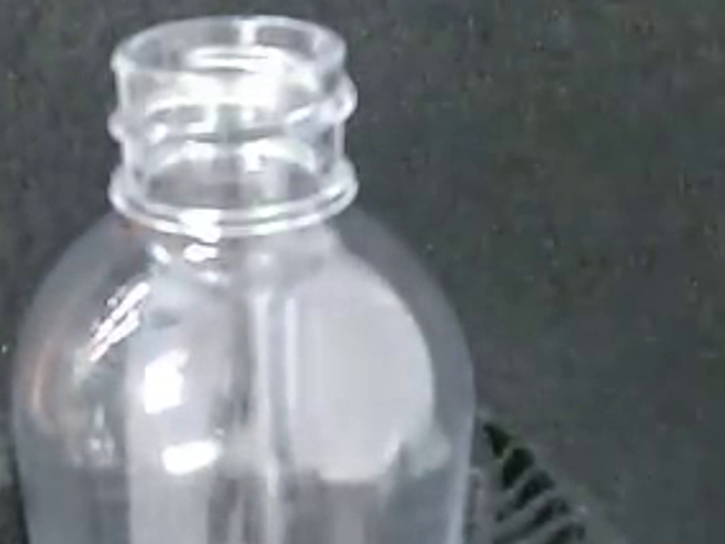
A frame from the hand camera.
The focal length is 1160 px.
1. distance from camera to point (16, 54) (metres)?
0.199 metres
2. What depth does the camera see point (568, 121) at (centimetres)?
20.6 centimetres
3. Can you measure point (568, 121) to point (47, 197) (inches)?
3.6 inches
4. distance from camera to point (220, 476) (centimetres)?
10.7 centimetres
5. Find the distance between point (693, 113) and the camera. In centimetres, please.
20.8 centimetres
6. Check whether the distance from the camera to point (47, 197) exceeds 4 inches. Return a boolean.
true
